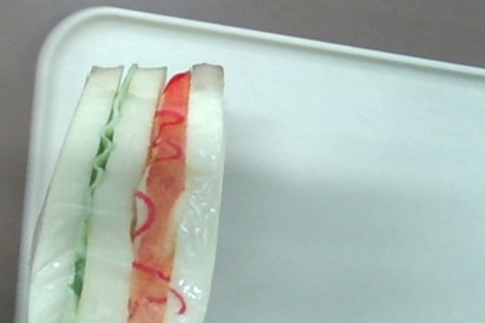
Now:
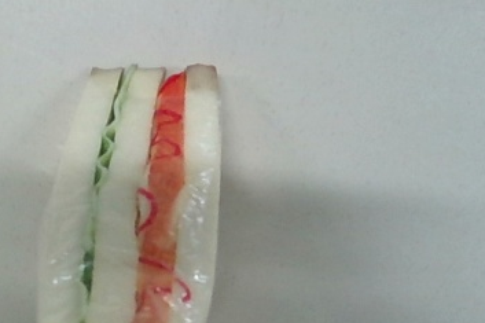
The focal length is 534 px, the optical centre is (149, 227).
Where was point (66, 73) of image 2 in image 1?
[317, 177]
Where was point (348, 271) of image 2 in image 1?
out of view
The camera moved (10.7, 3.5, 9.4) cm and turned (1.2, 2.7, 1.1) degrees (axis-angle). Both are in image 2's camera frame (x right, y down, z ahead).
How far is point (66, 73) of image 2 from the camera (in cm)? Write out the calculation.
Same point in image 1: (317, 177)
Lens distortion: small
Without the rotation = (317, 177) rotated by (-1.2, -2.7, -1.1) degrees = (289, 186)
Parallax in x = 289 - 66 = 223 px
Pixels from centre = 289 - 149 = 140 px
Depth = (focal length * move right - pixels from centre * move ahead) / parallax = (534 * 10.7 - 140 * 9.4) / 223 = (5713.8 - 1316) / 223 = 4397.8 / 223 = 19.7 cm
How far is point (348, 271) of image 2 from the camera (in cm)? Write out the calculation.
Same point in image 1: out of view, so can't triangulate
Estimated depth: about 21.9 cm
